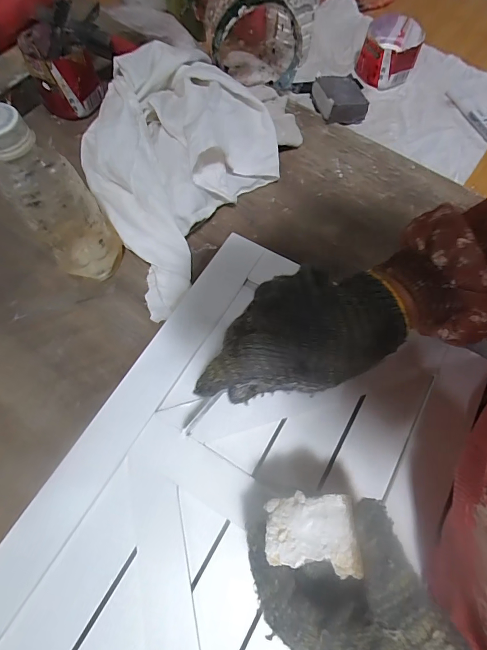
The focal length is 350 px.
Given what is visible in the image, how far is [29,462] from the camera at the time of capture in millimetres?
296

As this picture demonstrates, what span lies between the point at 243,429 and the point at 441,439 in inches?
6.55

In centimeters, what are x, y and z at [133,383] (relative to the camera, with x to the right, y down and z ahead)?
(-9.6, 5.1, 30.9)

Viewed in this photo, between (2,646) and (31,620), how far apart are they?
0.82 inches

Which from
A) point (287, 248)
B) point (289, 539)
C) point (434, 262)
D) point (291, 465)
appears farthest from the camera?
point (287, 248)

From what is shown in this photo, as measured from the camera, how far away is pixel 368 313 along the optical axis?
220mm

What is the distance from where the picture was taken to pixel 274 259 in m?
0.357

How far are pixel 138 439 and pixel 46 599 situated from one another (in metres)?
0.122

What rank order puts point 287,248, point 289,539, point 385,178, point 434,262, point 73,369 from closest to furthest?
point 289,539 → point 434,262 → point 73,369 → point 287,248 → point 385,178

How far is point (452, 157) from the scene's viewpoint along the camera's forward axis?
0.456 meters

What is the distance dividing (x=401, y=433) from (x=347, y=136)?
1.186 ft

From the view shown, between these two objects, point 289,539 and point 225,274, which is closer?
point 289,539

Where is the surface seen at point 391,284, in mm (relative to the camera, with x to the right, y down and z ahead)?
(99, -27, 236)

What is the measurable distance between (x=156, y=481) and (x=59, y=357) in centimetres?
14.9

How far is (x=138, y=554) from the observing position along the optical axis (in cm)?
26.2

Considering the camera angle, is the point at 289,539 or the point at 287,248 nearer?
the point at 289,539

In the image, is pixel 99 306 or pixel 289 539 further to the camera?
pixel 99 306

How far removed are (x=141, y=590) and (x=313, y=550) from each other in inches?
5.78

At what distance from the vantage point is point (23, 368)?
1.071 ft

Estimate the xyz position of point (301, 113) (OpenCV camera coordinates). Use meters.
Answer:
(0.077, -0.280, 0.468)

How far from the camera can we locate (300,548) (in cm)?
18.9

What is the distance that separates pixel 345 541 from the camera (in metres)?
0.183

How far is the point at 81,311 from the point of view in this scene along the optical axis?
35.3 centimetres
